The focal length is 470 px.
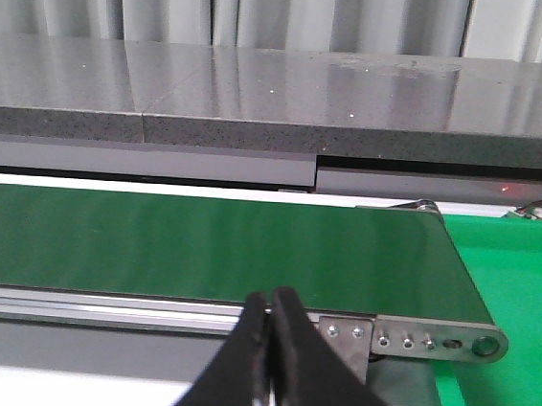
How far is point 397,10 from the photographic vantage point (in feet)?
3.679

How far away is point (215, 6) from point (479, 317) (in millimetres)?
1053

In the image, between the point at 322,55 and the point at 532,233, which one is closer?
the point at 532,233

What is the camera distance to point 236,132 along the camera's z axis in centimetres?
59.0

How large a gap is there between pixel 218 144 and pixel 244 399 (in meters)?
0.542

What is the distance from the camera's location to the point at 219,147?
23.74 inches

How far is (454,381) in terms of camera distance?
305 millimetres

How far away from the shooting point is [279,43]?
1219 millimetres

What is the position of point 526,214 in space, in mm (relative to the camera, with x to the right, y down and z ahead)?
(301, 14, 564)

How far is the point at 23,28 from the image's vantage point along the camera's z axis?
1.239 meters

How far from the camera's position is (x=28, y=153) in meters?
0.635

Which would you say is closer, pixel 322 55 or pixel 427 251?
pixel 427 251

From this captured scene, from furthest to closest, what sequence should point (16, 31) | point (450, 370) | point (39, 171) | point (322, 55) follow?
point (16, 31) > point (322, 55) > point (39, 171) > point (450, 370)

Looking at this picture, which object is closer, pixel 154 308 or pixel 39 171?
pixel 154 308

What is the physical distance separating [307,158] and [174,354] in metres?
0.329

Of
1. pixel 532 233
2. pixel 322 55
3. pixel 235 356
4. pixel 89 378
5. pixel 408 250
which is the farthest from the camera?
pixel 322 55

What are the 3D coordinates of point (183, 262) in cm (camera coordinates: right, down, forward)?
(-6.4, 4.4, 34.4)

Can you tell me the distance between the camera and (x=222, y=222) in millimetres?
400

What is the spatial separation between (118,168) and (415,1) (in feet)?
2.795

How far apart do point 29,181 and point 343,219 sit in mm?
434

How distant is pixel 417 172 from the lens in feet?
2.009

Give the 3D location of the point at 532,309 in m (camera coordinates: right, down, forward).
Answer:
(0.229, 0.093, 0.418)

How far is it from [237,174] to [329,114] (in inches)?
5.82
